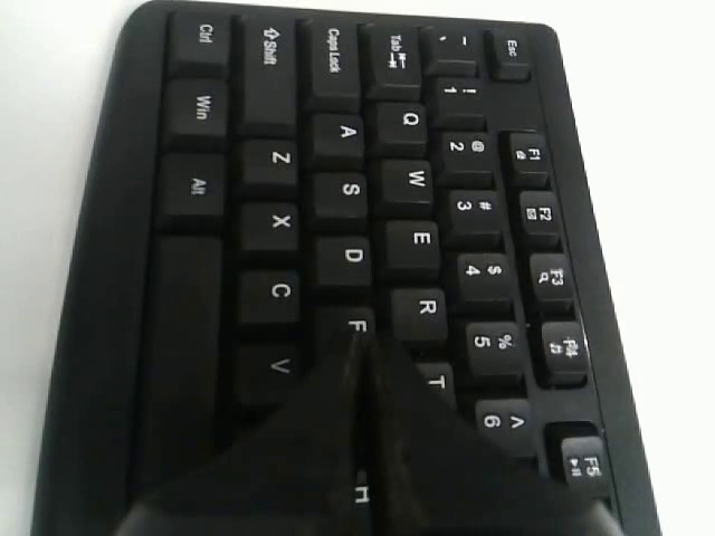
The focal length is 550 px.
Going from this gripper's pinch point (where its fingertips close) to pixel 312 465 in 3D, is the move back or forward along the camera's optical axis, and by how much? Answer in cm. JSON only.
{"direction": "back", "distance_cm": 5.5}

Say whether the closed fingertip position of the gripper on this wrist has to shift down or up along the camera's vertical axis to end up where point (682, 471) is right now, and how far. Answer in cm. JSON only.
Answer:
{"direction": "down", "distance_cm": 3.2}

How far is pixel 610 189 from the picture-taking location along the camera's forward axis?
0.619 feet

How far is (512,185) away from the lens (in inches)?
6.25

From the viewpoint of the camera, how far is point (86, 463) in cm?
12.1

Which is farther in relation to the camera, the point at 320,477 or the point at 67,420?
the point at 67,420

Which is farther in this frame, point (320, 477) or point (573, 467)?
point (573, 467)

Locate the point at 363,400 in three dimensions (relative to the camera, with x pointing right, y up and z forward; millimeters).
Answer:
(1, -29, 103)

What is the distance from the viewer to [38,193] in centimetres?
15.3

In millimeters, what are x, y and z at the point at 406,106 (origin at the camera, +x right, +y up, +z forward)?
(14, 41, 161)

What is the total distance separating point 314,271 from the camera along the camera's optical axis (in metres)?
0.141

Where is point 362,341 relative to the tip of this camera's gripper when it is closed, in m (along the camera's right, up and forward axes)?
(-0.001, 0.014, -0.009)

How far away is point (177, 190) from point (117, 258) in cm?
2.2

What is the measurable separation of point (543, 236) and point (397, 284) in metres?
0.044

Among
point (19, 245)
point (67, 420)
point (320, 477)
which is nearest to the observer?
point (320, 477)

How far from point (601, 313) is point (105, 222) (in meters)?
0.133

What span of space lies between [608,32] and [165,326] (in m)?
0.190

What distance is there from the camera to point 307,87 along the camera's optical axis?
6.26 inches

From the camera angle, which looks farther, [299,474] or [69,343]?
[69,343]

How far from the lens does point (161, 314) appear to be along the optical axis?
132 millimetres

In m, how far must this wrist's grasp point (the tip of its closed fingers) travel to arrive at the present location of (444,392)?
0.024

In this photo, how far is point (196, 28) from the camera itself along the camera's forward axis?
161mm

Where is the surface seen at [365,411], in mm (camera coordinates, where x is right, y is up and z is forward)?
(2, -32, 105)

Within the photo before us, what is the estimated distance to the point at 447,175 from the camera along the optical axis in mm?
156

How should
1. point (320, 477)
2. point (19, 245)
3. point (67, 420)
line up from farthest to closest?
1. point (19, 245)
2. point (67, 420)
3. point (320, 477)

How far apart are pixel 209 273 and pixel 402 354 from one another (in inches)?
2.32

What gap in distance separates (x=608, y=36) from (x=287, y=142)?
0.138 metres
